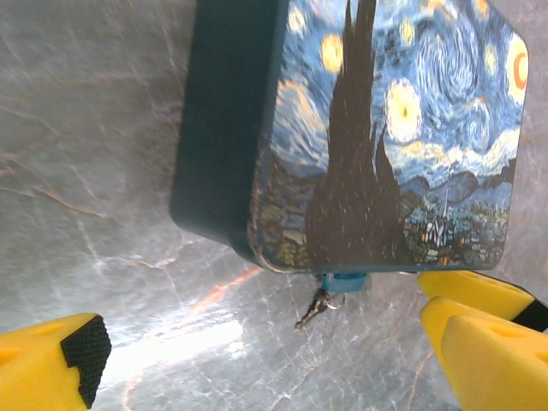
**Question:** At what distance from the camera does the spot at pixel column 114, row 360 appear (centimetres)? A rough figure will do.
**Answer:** 14 cm.

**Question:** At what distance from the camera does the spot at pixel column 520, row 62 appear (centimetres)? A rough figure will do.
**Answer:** 18 cm.

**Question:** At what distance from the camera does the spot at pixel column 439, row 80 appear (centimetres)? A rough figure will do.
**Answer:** 14 cm.

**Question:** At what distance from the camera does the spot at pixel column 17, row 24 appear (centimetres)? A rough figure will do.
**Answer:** 12 cm.

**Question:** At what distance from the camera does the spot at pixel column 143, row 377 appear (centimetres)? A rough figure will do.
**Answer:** 15 cm.

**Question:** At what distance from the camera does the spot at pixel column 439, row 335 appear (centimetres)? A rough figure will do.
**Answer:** 15 cm.

